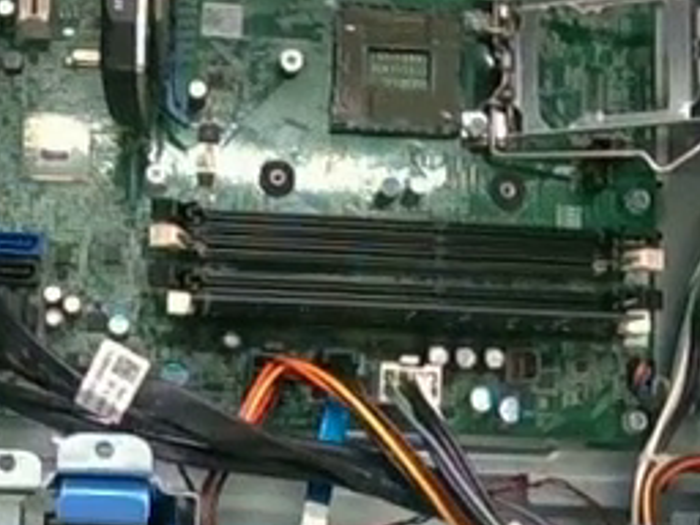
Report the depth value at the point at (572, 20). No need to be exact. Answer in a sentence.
Measured from the camera, the point at (572, 20) is 384 mm away.
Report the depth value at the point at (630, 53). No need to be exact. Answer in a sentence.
Measured from the camera, the point at (630, 53) is 385 mm away.
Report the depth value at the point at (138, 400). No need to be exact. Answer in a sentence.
Measured from the camera, the point at (138, 400) is 270 mm away.
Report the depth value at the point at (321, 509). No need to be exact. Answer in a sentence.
Measured from the camera, the point at (321, 509) is 297 mm away.
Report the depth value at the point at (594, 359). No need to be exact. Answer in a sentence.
Measured from the camera, the point at (594, 359) is 365 mm away.
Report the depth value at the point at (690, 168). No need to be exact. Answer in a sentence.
Measured from the camera, the point at (690, 168) is 387 mm away.
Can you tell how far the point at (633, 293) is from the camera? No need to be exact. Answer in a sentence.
In camera coordinates, the point at (633, 293) has a depth of 354 mm.
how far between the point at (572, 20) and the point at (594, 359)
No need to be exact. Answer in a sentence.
A straight line from the point at (572, 20) to the point at (594, 359) would be 113 mm long.
